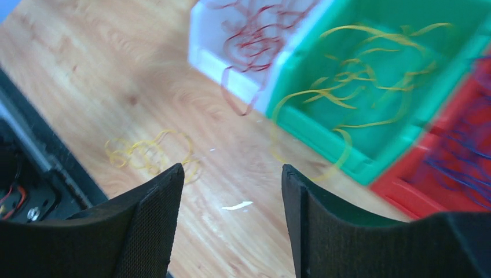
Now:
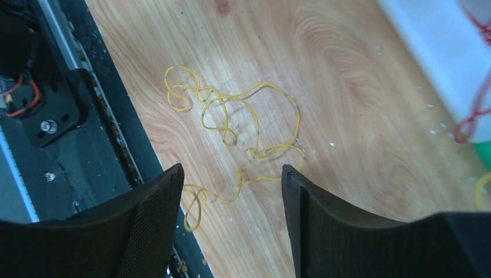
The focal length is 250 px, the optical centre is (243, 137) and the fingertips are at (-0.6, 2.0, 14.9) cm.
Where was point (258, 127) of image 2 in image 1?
[170, 157]
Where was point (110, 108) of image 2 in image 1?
[78, 187]
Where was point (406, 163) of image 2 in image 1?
[253, 143]
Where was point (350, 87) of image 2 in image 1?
[210, 115]
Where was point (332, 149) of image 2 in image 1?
[213, 152]
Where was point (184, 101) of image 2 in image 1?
[123, 160]
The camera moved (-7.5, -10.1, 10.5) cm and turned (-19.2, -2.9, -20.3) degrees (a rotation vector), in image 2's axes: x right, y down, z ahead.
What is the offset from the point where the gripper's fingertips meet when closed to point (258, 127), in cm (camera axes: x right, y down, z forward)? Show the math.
Same point in image 1: (170, 157)
Lens distortion: small
Corrected for the turn = (170, 157) rotated by (19.2, 2.9, 20.3) degrees = (193, 48)
Shift in y = 48 − 127 = -79 px
Pixels from centre = 48 − 137 = -89 px
Depth = (focal length × move down − pixels from centre × move ahead) / shift = (250 × (-10.1) − (-89) × 10.5) / (-79) = (-2525 − (-934.5)) / (-79) = -1590.5 / (-79) = 20.1 cm
Right of the camera = (x − centre x) × depth / focal length = (258 − 243) × 20.1 / 250 = 1.2 cm
Down from the camera = (y − centre y) × depth / focal length = (127 − 137) × 20.1 / 250 = -0.8 cm
Offset = (right, down, depth) − fingertips = (1.2, -0.8, 20.1) − (-0.6, 2.0, 14.9) = (1.8, -2.8, 5.2) cm
Between the fingers? no
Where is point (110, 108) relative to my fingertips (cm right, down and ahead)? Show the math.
Same point in image 1: (78, 187)
Lens distortion: small
Corrected for the turn = (78, 187) rotated by (19.2, 2.9, 20.3) degrees = (99, 46)
Shift in y = 46 − 108 = -62 px
Pixels from centre = 46 − 137 = -91 px
Depth = (focal length × move down − pixels from centre × move ahead) / shift = (250 × (-10.1) − (-91) × 10.5) / (-62) = (-2525 − (-955.5)) / (-62) = -1569.5 / (-62) = 25.3 cm
Right of the camera = (x − centre x) × depth / focal length = (110 − 243) × 25.3 / 250 = -13.5 cm
Down from the camera = (y − centre y) × depth / focal length = (108 − 137) × 25.3 / 250 = -2.9 cm
Offset = (right, down, depth) − fingertips = (-13.5, -2.9, 25.3) − (-0.6, 2.0, 14.9) = (-12.9, -4.9, 10.4) cm
Between the fingers? no
